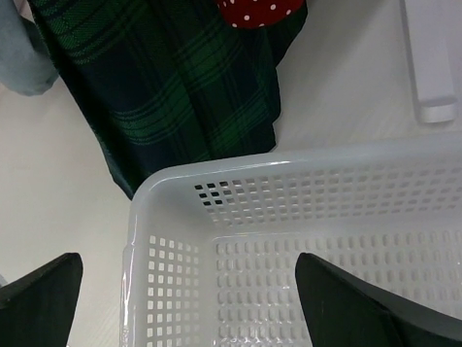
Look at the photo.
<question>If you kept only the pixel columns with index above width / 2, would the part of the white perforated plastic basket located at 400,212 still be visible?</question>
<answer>yes</answer>
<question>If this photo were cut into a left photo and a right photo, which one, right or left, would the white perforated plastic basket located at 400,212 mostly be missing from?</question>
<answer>left</answer>
